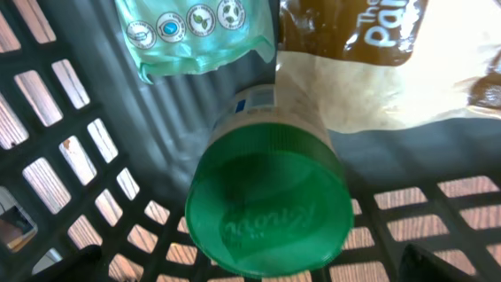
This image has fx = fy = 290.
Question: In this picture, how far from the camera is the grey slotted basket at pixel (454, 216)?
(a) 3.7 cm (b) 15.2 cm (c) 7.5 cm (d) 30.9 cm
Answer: (b)

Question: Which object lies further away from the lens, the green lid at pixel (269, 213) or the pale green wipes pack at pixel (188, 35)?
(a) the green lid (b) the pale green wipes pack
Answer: (b)

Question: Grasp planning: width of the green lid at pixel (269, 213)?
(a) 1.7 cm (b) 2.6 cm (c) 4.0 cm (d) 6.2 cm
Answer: (d)

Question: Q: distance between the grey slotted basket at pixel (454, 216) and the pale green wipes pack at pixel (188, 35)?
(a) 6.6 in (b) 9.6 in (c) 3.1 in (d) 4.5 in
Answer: (a)

